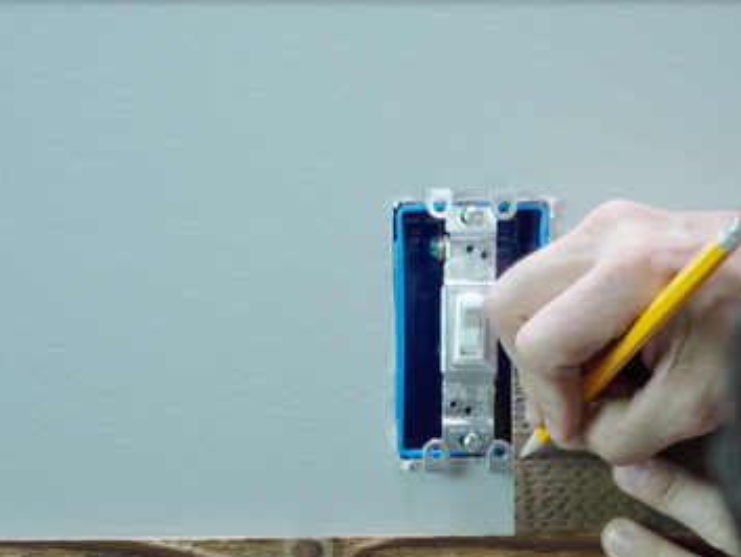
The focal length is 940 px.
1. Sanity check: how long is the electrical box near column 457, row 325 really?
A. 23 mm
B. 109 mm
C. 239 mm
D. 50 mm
B.
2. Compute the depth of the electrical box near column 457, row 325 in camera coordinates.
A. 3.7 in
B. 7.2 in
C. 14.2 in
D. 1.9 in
C.
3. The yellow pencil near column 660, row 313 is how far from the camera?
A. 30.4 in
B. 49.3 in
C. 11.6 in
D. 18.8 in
C.
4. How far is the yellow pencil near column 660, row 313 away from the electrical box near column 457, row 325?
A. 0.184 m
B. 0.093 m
B.
